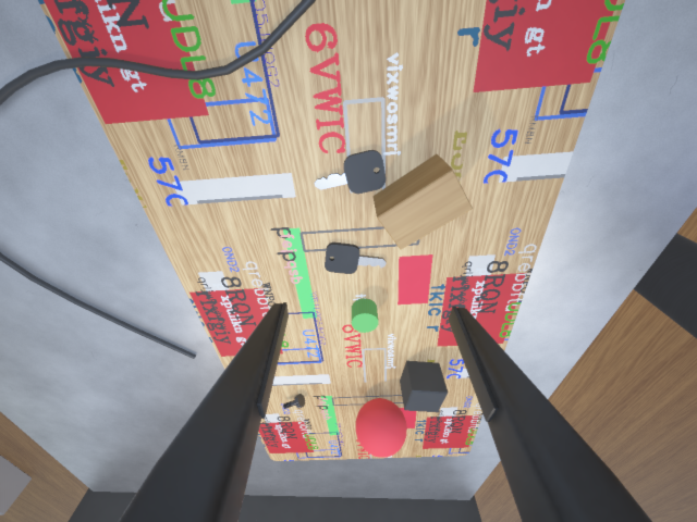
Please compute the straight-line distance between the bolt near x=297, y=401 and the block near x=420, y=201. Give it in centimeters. 26.5 cm
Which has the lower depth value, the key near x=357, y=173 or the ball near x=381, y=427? the key
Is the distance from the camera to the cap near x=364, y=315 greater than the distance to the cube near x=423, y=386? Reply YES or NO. NO
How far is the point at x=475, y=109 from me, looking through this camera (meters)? 0.169 m
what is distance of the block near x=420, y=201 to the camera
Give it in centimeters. 16.4 cm
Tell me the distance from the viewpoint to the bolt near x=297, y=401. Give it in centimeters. 32.0 cm
